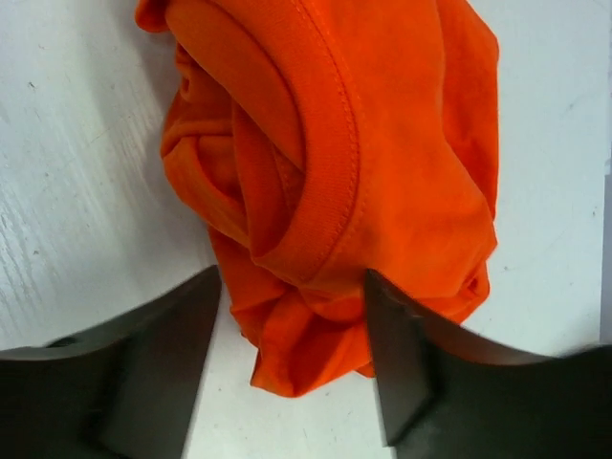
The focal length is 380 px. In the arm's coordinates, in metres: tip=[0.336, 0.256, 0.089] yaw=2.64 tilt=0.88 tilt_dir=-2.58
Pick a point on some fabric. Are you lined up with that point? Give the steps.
Fabric: pixel (330, 141)
Going straight down, the gripper lands at: (290, 276)
Error right in the picture ≈ 0.005 m
Error up in the picture ≈ 0.052 m
Picture right, in the arm's axes = (cos(yaw), sin(yaw)) = (cos(2.64), sin(2.64)) = (-0.877, 0.481)
Picture up, in the arm's axes = (-sin(yaw), cos(yaw)) = (-0.481, -0.877)
Move = error right * picture right + error up * picture up = 0.005 * (-0.877, 0.481) + 0.052 * (-0.481, -0.877) = (-0.029, -0.043) m
Target = tip + move = (0.336, 0.256) + (-0.029, -0.043) = (0.307, 0.213) m
Length of the move = sqrt((-0.029)^2 + (-0.043)^2) = 0.052 m
Lined up (within 0.02 m)? 0.052 >= 0.02, so no
